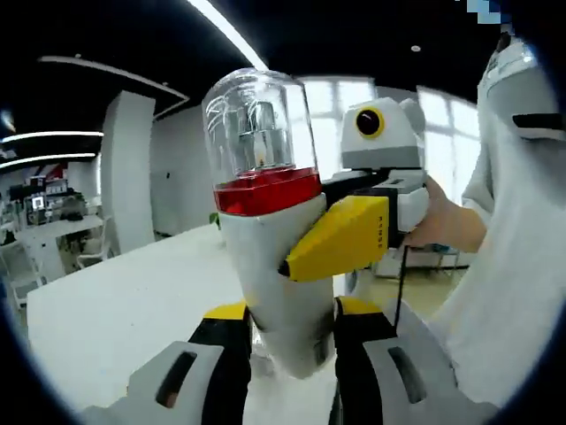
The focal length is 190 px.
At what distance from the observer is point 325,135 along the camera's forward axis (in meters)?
2.31

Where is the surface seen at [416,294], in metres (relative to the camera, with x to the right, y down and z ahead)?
(1.454, 0.923, 1.596)

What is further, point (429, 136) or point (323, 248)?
point (429, 136)

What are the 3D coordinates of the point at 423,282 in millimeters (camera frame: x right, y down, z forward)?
(1712, 886, 1778)

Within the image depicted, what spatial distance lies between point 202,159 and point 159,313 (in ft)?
9.14

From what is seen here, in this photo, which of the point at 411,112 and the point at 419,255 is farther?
the point at 419,255

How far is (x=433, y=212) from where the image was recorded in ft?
0.47

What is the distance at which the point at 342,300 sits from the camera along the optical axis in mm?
95

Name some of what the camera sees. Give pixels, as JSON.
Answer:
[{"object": "table", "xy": [114, 310]}, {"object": "bottle", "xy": [274, 266]}]

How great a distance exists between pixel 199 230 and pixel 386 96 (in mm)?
2793

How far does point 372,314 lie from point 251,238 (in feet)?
0.23

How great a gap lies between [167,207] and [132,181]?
3.502 feet

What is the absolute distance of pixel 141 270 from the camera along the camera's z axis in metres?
0.67

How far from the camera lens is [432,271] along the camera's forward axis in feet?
6.60

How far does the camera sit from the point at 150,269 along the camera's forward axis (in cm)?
69.4

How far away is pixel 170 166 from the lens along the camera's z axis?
293.6 cm

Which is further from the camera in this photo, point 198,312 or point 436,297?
point 436,297

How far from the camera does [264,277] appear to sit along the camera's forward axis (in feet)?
0.23
